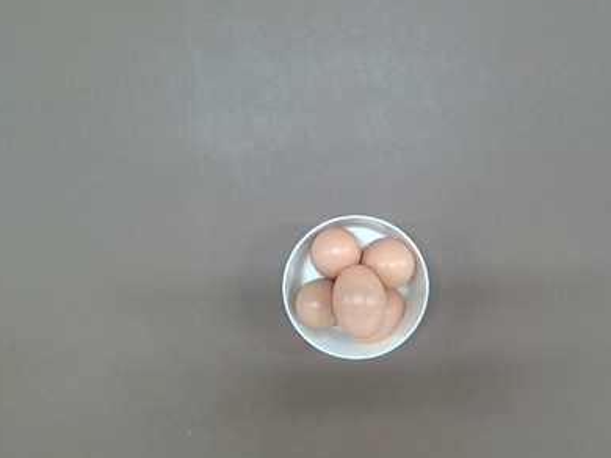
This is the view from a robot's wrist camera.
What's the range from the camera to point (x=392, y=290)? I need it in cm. 49.7 cm
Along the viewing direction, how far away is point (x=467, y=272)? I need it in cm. 53.3 cm
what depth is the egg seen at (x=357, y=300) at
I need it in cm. 47.3 cm
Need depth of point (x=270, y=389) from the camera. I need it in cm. 55.3 cm
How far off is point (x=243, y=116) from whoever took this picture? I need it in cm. 53.4 cm
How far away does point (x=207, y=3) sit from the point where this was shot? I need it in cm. 52.8 cm
